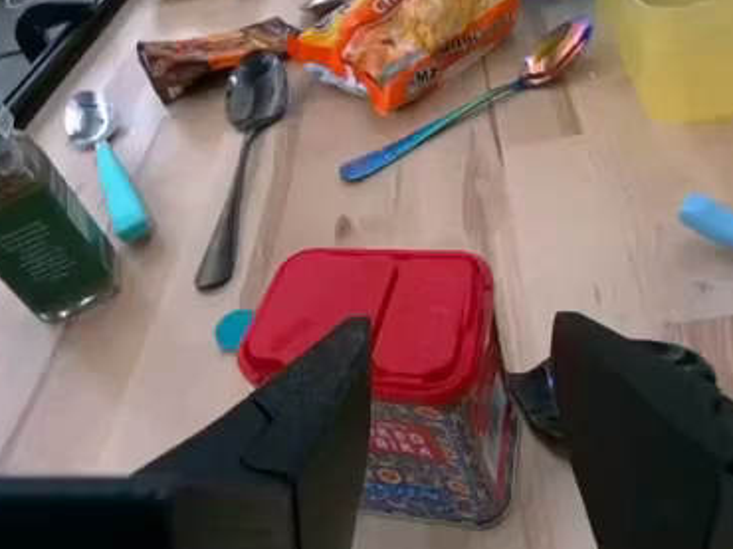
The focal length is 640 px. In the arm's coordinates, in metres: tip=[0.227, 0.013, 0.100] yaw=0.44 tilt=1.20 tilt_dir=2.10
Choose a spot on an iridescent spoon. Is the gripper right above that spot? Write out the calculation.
Iridescent spoon: at (557, 52)
Spot straight below the gripper: below the image
Gap right in the image ≈ 0.057 m
Gap up in the image ≈ 0.277 m
Image right, in the arm's axes = (cos(yaw), sin(yaw)) = (cos(0.44), sin(0.44)) = (0.905, 0.426)
Image up, in the arm's axes = (-sin(yaw), cos(yaw)) = (-0.426, 0.905)
Move = gap right * image right + gap up * image up = 0.057 * (0.905, 0.426) + 0.277 * (-0.426, 0.905) = (-0.066, 0.275) m
Goal = tip + move = (0.227, 0.013) + (-0.066, 0.275) = (0.161, 0.288) m
Length of the move = sqrt((-0.066)^2 + 0.275^2) = 0.283 m
Lined up (within 0.02 m)? 0.283 >= 0.02, so no
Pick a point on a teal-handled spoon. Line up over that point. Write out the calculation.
Teal-handled spoon: at (105, 163)
Spot straight below the gripper: below the image
Gap right in the image ≈ -0.229 m
Gap up in the image ≈ 0.258 m
Image right, in the arm's axes = (cos(yaw), sin(yaw)) = (cos(0.44), sin(0.44)) = (0.905, 0.426)
Image up, in the arm's axes = (-sin(yaw), cos(yaw)) = (-0.426, 0.905)
Move = gap right * image right + gap up * image up = -0.229 * (0.905, 0.426) + 0.258 * (-0.426, 0.905) = (-0.317, 0.136) m
Goal = tip + move = (0.227, 0.013) + (-0.317, 0.136) = (-0.090, 0.149) m
Length of the move = sqrt((-0.317)^2 + 0.136^2) = 0.345 m
Lined up before the move (within 0.02 m)? 0.345 >= 0.02, so no
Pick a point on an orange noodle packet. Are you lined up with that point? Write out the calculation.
Orange noodle packet: at (409, 26)
Spot straight below the gripper: below the image
Gap right in the image ≈ -0.026 m
Gap up in the image ≈ 0.300 m
Image right, in the arm's axes = (cos(yaw), sin(yaw)) = (cos(0.44), sin(0.44)) = (0.905, 0.426)
Image up, in the arm's axes = (-sin(yaw), cos(yaw)) = (-0.426, 0.905)
Move = gap right * image right + gap up * image up = -0.026 * (0.905, 0.426) + 0.300 * (-0.426, 0.905) = (-0.151, 0.260) m
Goal = tip + move = (0.227, 0.013) + (-0.151, 0.260) = (0.076, 0.273) m
Length of the move = sqrt((-0.151)^2 + 0.260^2) = 0.301 m
Lined up (within 0.02 m)? 0.301 >= 0.02, so no
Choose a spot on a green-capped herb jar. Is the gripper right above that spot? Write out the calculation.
Green-capped herb jar: at (14, 205)
Spot straight below the gripper: below the image
Gap right in the image ≈ -0.198 m
Gap up in the image ≈ 0.146 m
Image right, in the arm's axes = (cos(yaw), sin(yaw)) = (cos(0.44), sin(0.44)) = (0.905, 0.426)
Image up, in the arm's axes = (-sin(yaw), cos(yaw)) = (-0.426, 0.905)
Move = gap right * image right + gap up * image up = -0.198 * (0.905, 0.426) + 0.146 * (-0.426, 0.905) = (-0.241, 0.048) m
Goal = tip + move = (0.227, 0.013) + (-0.241, 0.048) = (-0.014, 0.061) m
Length of the move = sqrt((-0.241)^2 + 0.048^2) = 0.246 m
Lined up (within 0.02 m)? 0.246 >= 0.02, so no
